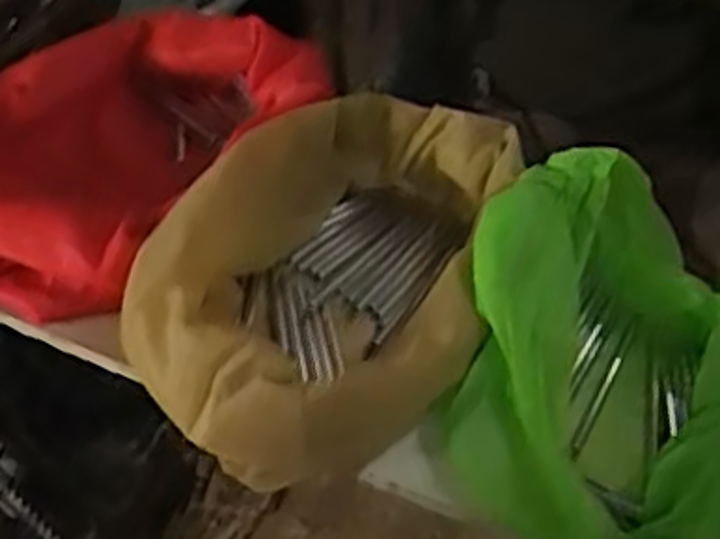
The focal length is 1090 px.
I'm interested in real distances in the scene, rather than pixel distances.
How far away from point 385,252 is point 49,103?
0.766 feet

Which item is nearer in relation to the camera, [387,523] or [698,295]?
[698,295]

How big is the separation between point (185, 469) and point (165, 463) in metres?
0.023

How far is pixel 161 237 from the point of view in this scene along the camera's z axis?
0.563 meters

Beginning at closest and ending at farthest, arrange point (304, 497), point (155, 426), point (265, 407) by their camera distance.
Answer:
1. point (265, 407)
2. point (304, 497)
3. point (155, 426)

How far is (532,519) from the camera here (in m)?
0.518

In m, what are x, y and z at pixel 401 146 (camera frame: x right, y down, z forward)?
(0.026, -0.078, 0.691)

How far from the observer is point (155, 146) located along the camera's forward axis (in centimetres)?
69.6

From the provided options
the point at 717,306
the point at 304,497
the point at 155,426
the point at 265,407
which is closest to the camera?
the point at 265,407

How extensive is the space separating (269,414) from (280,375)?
2.3 cm

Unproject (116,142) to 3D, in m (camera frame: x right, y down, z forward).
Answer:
(-0.156, -0.081, 0.695)

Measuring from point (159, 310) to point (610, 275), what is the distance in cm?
29.7

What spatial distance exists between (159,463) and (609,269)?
1.735 feet

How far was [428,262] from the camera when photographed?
706mm

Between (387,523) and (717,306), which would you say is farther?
(387,523)

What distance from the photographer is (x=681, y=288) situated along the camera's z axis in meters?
0.660

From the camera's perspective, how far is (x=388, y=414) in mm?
531

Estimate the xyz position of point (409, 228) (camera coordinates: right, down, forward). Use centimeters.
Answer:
(3.2, -2.6, 70.3)

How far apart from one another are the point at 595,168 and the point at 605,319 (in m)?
0.101

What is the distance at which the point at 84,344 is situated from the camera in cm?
58.1

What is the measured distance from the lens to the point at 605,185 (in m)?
0.660

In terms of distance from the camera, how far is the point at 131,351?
1.795 ft

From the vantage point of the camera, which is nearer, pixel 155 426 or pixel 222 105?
pixel 222 105
